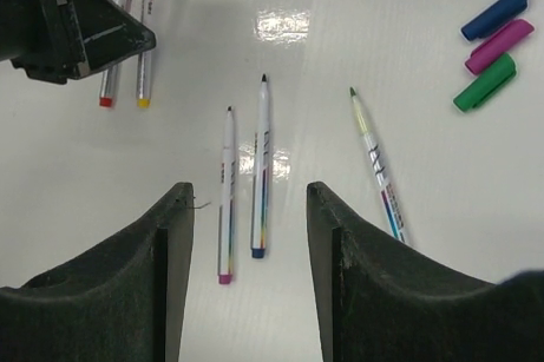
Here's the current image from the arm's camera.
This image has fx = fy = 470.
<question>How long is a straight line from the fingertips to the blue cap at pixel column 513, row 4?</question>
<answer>around 0.231 metres</answer>
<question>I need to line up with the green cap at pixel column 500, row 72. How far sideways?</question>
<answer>right 0.152 metres</answer>
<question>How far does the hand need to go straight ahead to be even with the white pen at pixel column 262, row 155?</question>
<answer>around 0.123 metres</answer>
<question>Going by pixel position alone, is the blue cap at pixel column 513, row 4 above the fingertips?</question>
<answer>yes</answer>
